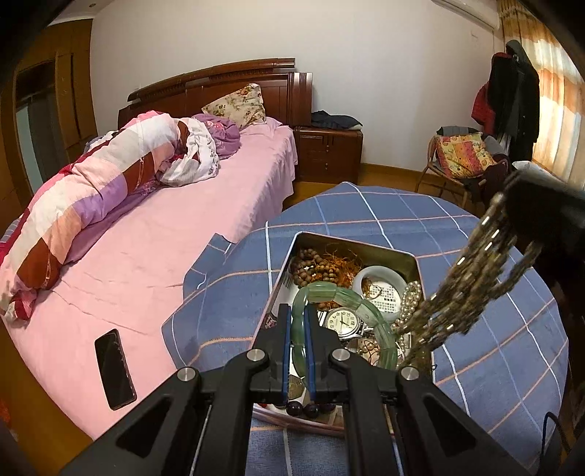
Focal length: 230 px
Query: Going by depth from the camera, is the point at (322, 357) the nearer one relative to the point at (265, 416)? (Y/N)
Result: Y
Query: In this picture, how far from the camera is the point at (436, 200) in cm? Leave out the unit.
Result: 43.1
Query: The point at (281, 65) is how far from the point at (246, 118) in cm? Leave out the unit.
Result: 60.9
Query: What depth does the camera see the point at (281, 65) at in cm? Leave out the unit.
Result: 136.6
